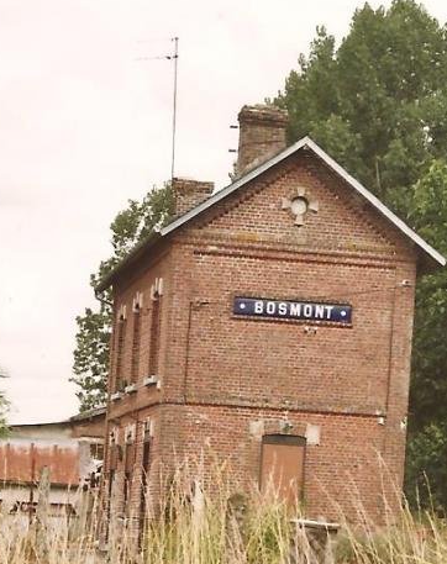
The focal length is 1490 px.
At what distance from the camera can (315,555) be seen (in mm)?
9545

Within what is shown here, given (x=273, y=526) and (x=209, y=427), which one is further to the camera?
(x=209, y=427)

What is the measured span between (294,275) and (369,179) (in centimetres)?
2000

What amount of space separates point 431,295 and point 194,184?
6.50m

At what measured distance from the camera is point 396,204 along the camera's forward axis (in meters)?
48.3

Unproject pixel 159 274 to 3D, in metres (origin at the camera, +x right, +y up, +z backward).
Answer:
(-1.40, 0.16, -32.90)

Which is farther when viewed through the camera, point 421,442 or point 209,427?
point 421,442

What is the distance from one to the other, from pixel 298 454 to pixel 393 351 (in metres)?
3.01

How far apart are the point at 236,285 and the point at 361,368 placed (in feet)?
10.3

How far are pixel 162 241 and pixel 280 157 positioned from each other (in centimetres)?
318

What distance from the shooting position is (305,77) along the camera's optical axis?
55209mm

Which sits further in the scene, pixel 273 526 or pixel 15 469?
pixel 15 469

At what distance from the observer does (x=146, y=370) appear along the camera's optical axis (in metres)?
33.4

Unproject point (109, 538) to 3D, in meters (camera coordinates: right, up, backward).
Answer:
(-0.79, -1.77, -10.30)

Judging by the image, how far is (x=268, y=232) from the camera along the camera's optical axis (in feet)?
103

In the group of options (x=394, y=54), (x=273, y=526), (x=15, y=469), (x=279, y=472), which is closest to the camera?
(x=273, y=526)

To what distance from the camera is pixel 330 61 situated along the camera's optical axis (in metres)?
54.8

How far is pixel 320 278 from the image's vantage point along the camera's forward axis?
31.5 m

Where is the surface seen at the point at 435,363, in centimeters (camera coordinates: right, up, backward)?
(528, -203, -3708)

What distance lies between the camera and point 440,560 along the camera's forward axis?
9.59m

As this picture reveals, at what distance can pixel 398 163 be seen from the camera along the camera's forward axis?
162 feet

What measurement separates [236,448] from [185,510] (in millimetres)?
20775

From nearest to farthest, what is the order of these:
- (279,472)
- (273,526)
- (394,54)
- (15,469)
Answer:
(273,526)
(279,472)
(15,469)
(394,54)
